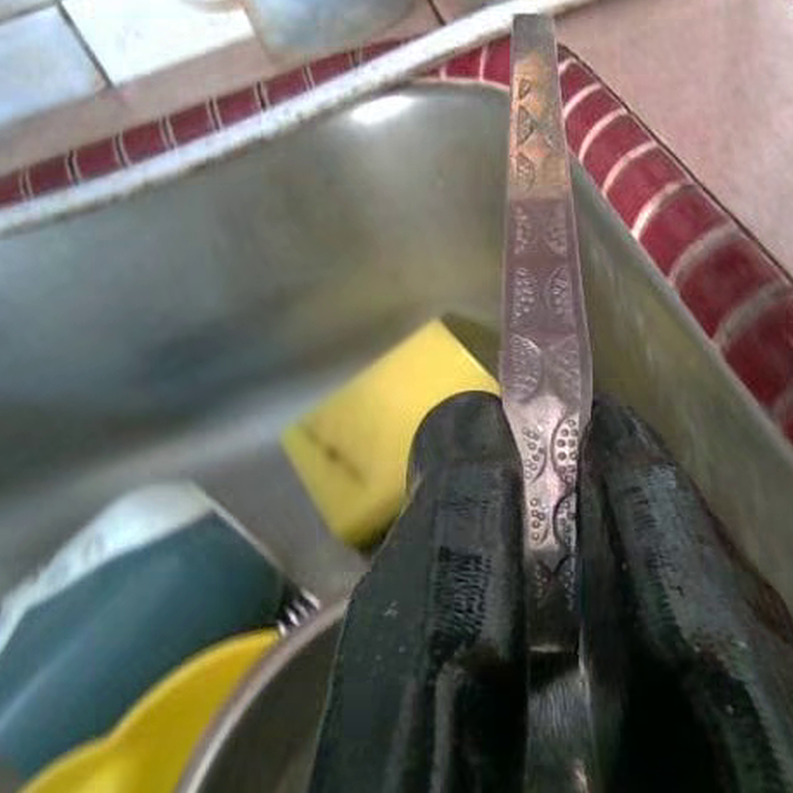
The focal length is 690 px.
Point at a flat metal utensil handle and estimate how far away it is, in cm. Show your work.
Pixel: (536, 258)
Opposite edges: (503, 332), (588, 332)
Size in the image = 588 - 503 = 85 px
Actual size ≈ 1.2 cm
Depth = focal length · actual size / size in the image = 690 · 1.2 / 85 = 9.7 cm
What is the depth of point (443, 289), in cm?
30.4
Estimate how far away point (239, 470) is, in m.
0.32
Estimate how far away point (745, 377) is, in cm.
12.1
